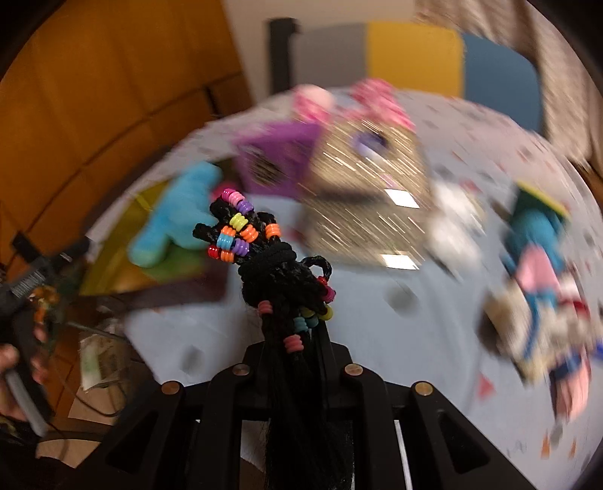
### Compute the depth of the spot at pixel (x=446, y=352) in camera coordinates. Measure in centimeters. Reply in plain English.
The spot at pixel (x=446, y=352) lies at roughly 17.0 cm from the camera.

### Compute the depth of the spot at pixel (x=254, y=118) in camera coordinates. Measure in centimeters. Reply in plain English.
The spot at pixel (x=254, y=118) lies at roughly 62.1 cm from the camera.

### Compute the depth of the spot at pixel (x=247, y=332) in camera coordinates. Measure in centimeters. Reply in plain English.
The spot at pixel (x=247, y=332) lies at roughly 22.1 cm from the camera.

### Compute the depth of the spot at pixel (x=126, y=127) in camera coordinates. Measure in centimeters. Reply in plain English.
The spot at pixel (x=126, y=127) lies at roughly 69.6 cm from the camera.

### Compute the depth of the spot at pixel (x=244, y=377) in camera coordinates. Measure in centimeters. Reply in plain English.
The spot at pixel (x=244, y=377) lies at roughly 7.1 cm from the camera.

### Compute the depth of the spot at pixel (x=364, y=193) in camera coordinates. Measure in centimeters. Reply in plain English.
The spot at pixel (x=364, y=193) lies at roughly 17.3 cm from the camera.

